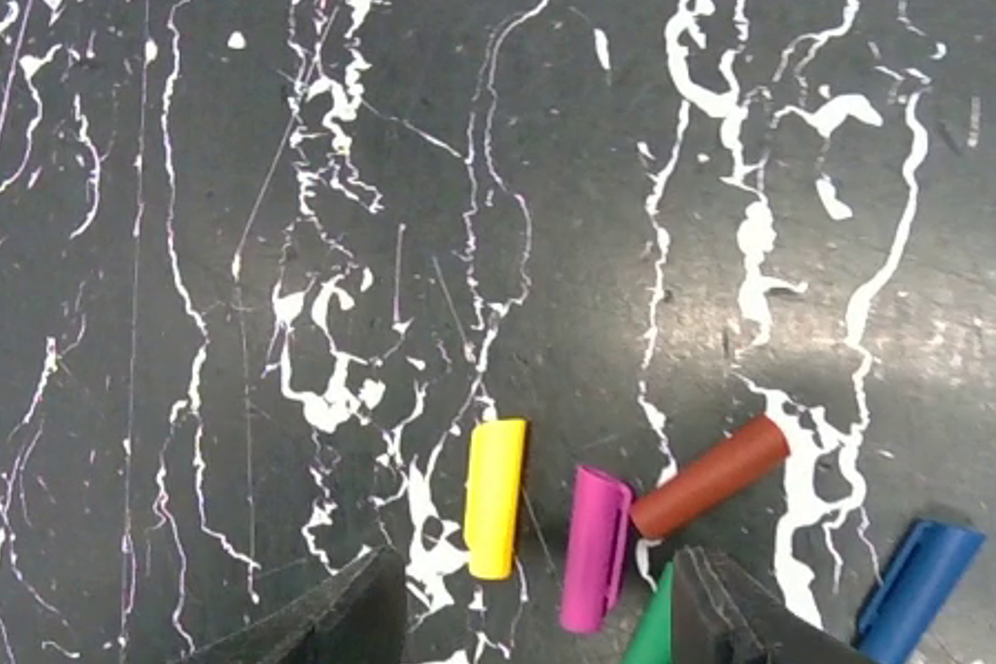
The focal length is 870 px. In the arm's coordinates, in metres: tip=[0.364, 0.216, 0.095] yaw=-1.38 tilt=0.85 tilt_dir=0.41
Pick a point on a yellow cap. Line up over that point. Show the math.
Yellow cap: pixel (496, 443)
Spot straight below the gripper: (612, 514)
Gap right in the picture ≈ -0.029 m
Gap up in the picture ≈ 0.018 m
Picture right, in the arm's axes = (cos(yaw), sin(yaw)) = (cos(-1.38), sin(-1.38)) = (0.190, -0.982)
Picture up, in the arm's axes = (-sin(yaw), cos(yaw)) = (0.982, 0.190)
Move = gap right · picture right + gap up · picture up = -0.029 · (0.190, -0.982) + 0.018 · (0.982, 0.190) = (0.012, 0.032) m
Goal = tip + move = (0.364, 0.216) + (0.012, 0.032) = (0.376, 0.248) m
Length of the move = √(0.012² + 0.032²) = 0.034 m
Lined up before the move (within 0.02 m)? 0.034 ≥ 0.02, so no
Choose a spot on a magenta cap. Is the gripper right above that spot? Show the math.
Magenta cap: pixel (598, 499)
Spot straight below the gripper: (612, 514)
Gap right in the picture ≈ -0.003 m
Gap up in the picture ≈ 0.005 m
Picture right, in the arm's axes = (cos(yaw), sin(yaw)) = (cos(-1.38), sin(-1.38)) = (0.190, -0.982)
Picture up, in the arm's axes = (-sin(yaw), cos(yaw)) = (0.982, 0.190)
Move = gap right · picture right + gap up · picture up = -0.003 · (0.190, -0.982) + 0.005 · (0.982, 0.190) = (0.004, 0.004) m
Goal = tip + move = (0.364, 0.216) + (0.004, 0.004) = (0.368, 0.220) m
Length of the move = √(0.004² + 0.004²) = 0.006 m
Lined up (within 0.02 m)? 0.006 < 0.02, so yes
